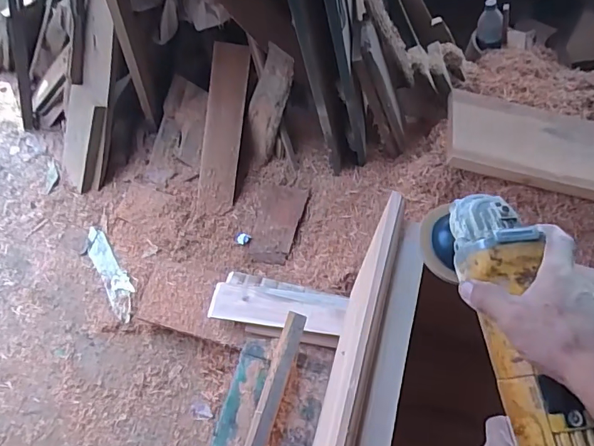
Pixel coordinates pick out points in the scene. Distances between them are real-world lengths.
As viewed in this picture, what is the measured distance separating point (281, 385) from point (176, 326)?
512 mm

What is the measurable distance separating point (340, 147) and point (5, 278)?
107.3 cm

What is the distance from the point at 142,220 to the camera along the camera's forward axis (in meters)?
1.43

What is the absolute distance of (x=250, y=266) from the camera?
137.9cm

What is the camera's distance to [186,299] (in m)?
1.24

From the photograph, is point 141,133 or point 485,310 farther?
point 141,133

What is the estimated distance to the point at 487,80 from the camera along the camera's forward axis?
4.471 ft

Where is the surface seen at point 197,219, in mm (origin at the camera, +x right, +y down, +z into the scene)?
(-315, -11, 1431)

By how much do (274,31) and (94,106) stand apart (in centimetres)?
55.6

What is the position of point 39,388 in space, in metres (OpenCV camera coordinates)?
(-0.707, 0.454, 1.250)

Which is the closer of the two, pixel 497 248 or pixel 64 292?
pixel 497 248

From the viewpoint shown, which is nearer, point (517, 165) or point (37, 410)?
point (517, 165)

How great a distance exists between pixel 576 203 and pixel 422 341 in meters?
0.65

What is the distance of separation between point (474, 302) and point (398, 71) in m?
1.01

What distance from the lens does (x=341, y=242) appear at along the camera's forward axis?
1285 millimetres

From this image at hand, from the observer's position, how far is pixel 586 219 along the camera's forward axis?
110.8 centimetres

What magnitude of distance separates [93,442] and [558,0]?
7.599 feet

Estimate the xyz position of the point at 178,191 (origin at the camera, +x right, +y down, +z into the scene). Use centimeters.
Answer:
(-37.6, -10.0, 144.1)

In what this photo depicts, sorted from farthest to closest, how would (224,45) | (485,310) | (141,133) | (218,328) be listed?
1. (141,133)
2. (224,45)
3. (218,328)
4. (485,310)

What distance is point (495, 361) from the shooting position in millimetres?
387

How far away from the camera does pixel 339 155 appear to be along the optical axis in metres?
1.28

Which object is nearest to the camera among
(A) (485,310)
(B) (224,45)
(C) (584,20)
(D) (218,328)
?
(A) (485,310)

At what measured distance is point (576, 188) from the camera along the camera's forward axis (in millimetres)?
1107
